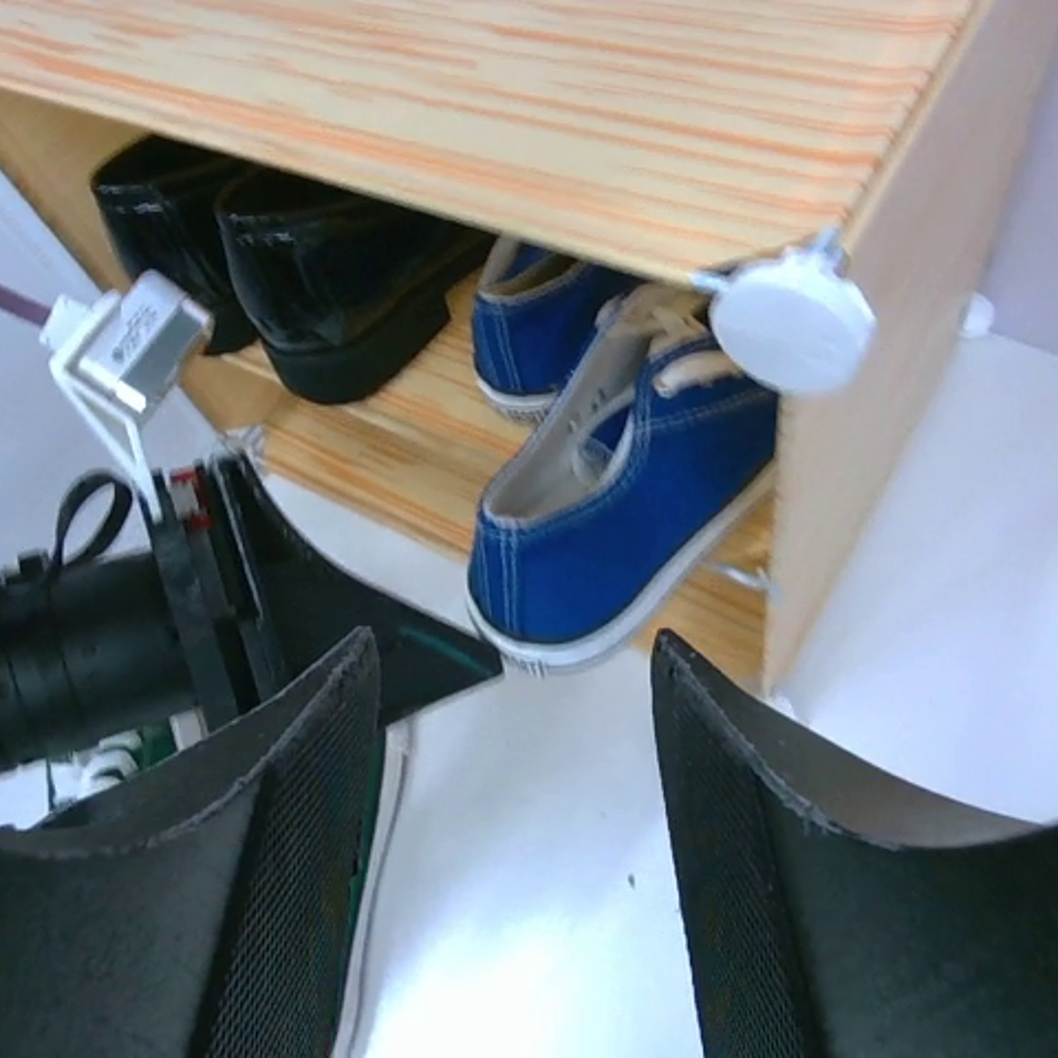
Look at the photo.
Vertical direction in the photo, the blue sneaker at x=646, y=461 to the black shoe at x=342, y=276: up.
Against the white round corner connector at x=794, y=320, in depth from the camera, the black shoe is farther.
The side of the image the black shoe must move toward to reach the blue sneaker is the right.
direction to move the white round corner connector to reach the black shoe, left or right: left
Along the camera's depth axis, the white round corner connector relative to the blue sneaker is closer.
